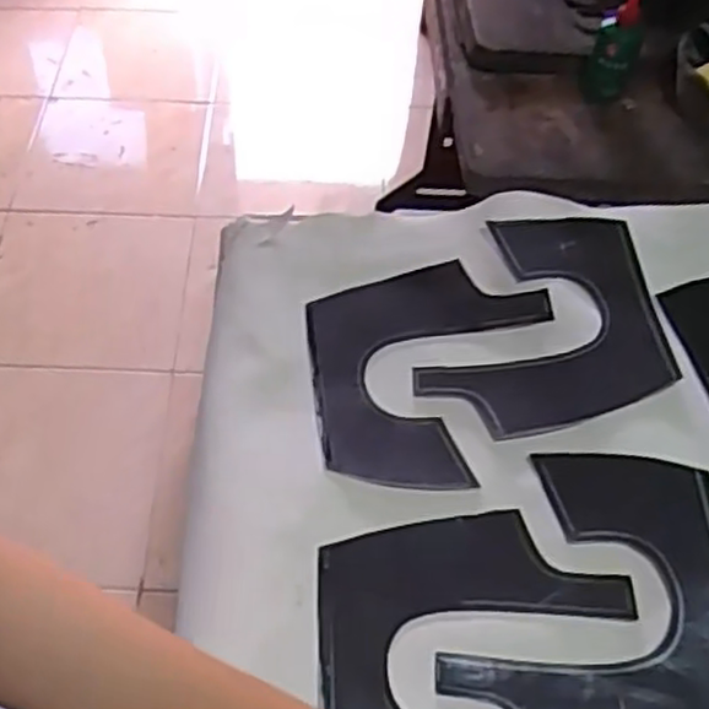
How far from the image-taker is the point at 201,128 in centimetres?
186.2

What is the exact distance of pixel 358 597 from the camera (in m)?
0.54

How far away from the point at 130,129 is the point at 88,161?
0.12 m

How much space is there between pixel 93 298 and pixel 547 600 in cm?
130.4

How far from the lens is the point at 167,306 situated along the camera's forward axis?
65.51 inches

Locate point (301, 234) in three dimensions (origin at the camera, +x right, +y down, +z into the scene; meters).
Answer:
(-0.047, -0.103, 0.716)

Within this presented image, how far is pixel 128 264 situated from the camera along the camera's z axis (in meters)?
1.68

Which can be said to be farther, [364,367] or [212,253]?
[212,253]

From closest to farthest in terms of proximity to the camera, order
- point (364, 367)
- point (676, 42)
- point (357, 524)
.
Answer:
point (357, 524) → point (364, 367) → point (676, 42)

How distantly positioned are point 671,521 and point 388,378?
8.14 inches

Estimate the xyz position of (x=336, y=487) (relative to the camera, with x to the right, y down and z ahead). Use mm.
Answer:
(-14, 87, 578)

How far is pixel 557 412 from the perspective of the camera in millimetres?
603

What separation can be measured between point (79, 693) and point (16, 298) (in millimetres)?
1376

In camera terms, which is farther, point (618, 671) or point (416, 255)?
point (416, 255)

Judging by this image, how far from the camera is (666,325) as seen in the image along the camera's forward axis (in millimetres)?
643

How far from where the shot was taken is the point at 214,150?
6.059 ft

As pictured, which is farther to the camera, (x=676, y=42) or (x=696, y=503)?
(x=676, y=42)

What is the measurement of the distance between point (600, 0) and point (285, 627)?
28.35 inches

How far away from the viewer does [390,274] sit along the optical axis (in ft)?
2.28

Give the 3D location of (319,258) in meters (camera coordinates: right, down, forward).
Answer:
(-0.031, -0.082, 0.705)

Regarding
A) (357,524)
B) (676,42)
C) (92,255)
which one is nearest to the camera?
(357,524)

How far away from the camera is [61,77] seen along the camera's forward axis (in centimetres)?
197.6
